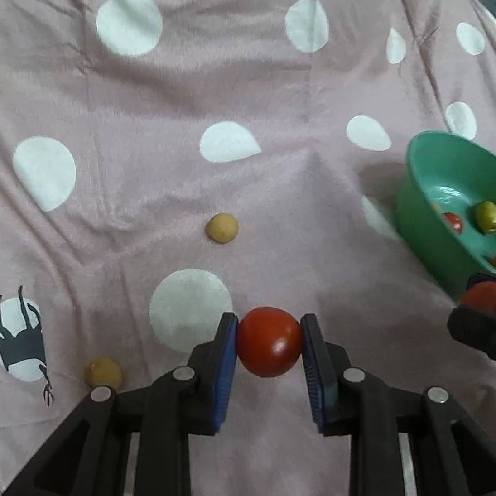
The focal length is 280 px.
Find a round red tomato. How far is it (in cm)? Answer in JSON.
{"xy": [270, 348], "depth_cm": 10.2}
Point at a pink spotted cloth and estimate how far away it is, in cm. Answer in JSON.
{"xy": [181, 115], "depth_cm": 25.9}
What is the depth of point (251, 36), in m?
0.228
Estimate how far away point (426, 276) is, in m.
0.195
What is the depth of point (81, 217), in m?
0.200
